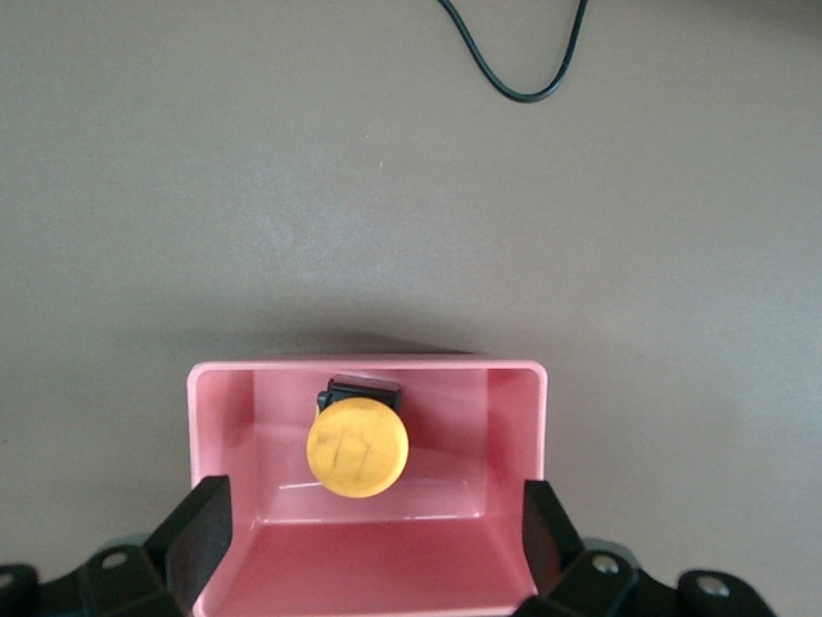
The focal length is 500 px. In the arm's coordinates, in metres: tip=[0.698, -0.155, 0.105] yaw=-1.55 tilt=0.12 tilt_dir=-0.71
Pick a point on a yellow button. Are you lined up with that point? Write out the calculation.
Yellow button: pixel (357, 437)
Where the gripper would land: (379, 466)
Offset right in the image ≈ -0.008 m
Offset up in the image ≈ 0.011 m
Image right, in the arm's axes = (cos(yaw), sin(yaw)) = (cos(-1.55), sin(-1.55)) = (0.021, -1.000)
Image up, in the arm's axes = (-sin(yaw), cos(yaw)) = (1.000, 0.021)
Move = offset right * image right + offset up * image up = -0.008 * (0.021, -1.000) + 0.011 * (1.000, 0.021) = (0.011, 0.008) m
New position = tip + move = (0.698, -0.155) + (0.011, 0.008) = (0.709, -0.147) m
Length of the move = sqrt(0.011^2 + 0.008^2) = 0.014 m
Lined up (within 0.02 m)? 0.014 < 0.02, so yes
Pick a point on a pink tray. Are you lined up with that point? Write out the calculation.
Pink tray: pixel (429, 546)
Where the gripper would land: (379, 466)
Offset right in the image ≈ 0.026 m
Offset up in the image ≈ -0.064 m
Image right, in the arm's axes = (cos(yaw), sin(yaw)) = (cos(-1.55), sin(-1.55)) = (0.021, -1.000)
Image up, in the arm's axes = (-sin(yaw), cos(yaw)) = (1.000, 0.021)
Move = offset right * image right + offset up * image up = 0.026 * (0.021, -1.000) + (-0.064) * (1.000, 0.021) = (-0.063, -0.027) m
New position = tip + move = (0.698, -0.155) + (-0.063, -0.027) = (0.635, -0.182) m
Length of the move = sqrt((-0.063)^2 + (-0.027)^2) = 0.069 m
Lined up (within 0.02 m)? 0.069 >= 0.02, so no
